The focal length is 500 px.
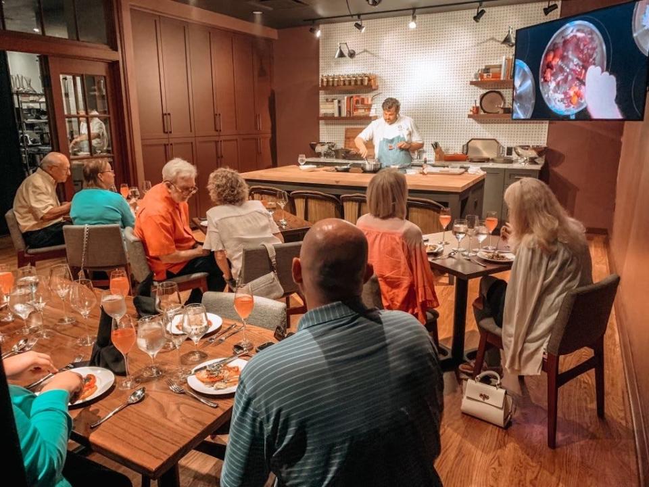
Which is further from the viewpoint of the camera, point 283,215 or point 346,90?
point 346,90

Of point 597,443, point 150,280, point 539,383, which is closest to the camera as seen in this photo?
point 150,280

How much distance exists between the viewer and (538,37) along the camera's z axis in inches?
180

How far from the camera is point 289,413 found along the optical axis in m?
1.07

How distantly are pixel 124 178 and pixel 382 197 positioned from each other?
15.3 feet

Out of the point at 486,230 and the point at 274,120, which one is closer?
the point at 486,230

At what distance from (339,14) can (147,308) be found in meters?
6.90

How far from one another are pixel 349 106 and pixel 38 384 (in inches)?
283

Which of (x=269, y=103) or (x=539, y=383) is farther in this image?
(x=269, y=103)

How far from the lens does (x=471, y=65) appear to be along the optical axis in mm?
7230

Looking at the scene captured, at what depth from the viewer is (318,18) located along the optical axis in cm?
796

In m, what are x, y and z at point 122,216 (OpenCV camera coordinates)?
(-1.64, -0.22, 4.04)

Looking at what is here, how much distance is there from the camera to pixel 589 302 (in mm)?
2385

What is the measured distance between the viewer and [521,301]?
2.58 metres

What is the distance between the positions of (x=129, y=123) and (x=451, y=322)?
184 inches

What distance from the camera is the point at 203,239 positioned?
12.7ft

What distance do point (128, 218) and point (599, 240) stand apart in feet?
19.2

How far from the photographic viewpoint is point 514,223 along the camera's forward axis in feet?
8.47

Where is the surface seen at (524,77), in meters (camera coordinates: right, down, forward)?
(1.96, -1.62, 4.84)

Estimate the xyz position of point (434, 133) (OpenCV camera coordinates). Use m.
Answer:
(1.70, -1.70, 7.68)

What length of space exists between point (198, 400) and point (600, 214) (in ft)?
22.1

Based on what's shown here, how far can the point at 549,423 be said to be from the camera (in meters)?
2.51

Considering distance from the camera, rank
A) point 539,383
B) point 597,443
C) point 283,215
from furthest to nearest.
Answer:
point 283,215 → point 539,383 → point 597,443
